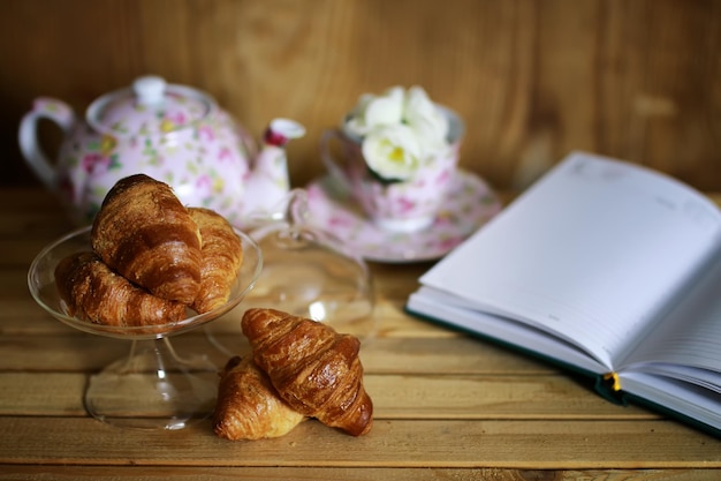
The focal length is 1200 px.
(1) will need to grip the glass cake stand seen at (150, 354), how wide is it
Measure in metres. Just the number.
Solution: 0.145
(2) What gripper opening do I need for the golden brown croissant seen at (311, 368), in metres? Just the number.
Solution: 0.051
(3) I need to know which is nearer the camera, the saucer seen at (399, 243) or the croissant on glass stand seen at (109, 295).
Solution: croissant on glass stand
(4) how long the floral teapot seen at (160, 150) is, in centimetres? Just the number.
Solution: 19.1
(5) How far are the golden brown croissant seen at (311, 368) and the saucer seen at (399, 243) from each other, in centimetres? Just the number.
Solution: 22.8
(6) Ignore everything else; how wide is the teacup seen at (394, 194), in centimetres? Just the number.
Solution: 9.2
